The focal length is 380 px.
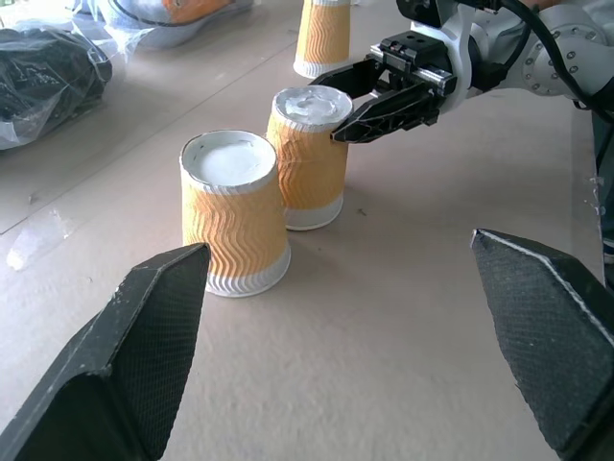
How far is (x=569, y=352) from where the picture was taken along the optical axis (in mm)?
64

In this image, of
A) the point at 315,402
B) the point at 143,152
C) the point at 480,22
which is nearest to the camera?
the point at 315,402

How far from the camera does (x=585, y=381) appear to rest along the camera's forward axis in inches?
2.39

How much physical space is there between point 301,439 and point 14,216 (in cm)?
25.3

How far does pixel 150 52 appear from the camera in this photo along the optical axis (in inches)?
18.74

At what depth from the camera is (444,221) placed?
29.8 centimetres

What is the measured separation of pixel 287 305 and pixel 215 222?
7.2 centimetres

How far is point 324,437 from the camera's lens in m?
0.18

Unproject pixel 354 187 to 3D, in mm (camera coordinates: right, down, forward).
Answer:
(40, -37, 320)

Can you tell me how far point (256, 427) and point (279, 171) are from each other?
151 millimetres

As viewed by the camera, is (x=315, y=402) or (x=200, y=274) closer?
(x=200, y=274)

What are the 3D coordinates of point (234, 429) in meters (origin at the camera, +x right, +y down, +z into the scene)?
(-0.035, 0.097, 0.184)

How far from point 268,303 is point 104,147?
0.22 meters

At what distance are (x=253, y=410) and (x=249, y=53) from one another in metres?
0.45

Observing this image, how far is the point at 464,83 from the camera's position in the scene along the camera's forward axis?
26.5 centimetres

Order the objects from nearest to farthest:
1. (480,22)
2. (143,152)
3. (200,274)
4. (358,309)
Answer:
(200,274) < (358,309) < (480,22) < (143,152)

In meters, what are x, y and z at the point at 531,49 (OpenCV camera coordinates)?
(0.170, -0.138, 0.282)

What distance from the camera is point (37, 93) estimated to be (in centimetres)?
30.4

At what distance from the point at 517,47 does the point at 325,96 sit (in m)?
0.15

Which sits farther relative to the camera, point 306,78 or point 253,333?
point 306,78

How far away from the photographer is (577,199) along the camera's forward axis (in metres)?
0.33

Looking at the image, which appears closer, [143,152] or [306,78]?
[143,152]

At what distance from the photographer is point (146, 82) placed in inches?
16.71
